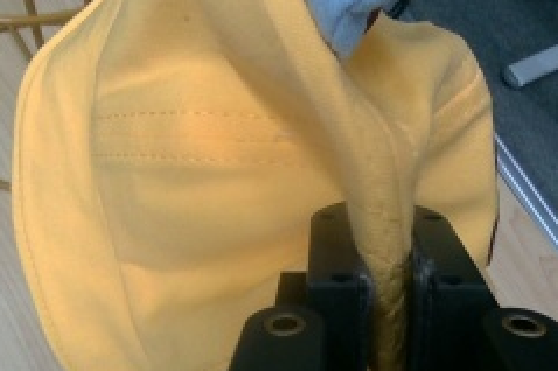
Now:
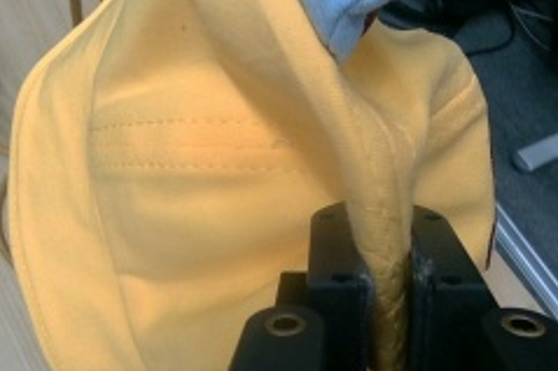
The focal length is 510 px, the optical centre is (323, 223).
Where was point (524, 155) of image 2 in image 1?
[515, 70]
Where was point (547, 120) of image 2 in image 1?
[540, 33]
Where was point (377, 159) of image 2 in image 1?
moved
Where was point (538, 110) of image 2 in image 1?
[531, 23]
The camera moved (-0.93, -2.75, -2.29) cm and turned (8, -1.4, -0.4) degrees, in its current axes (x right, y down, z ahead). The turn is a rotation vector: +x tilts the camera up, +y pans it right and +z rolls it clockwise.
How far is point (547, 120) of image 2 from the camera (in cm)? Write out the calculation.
In image 1: (540, 33)
Lens distortion: small
Corrected for the turn = (540, 33) rotated by (-8, 1.4, 0.4) degrees = (547, 111)
Parallax in y = 111 − 120 = -9 px, too small to triangulate
Estimated depth ≈ 162.9 cm
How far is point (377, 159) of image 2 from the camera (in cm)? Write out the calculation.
In image 1: it moved, so can't triangulate
Estimated depth ≈ 8.9 cm
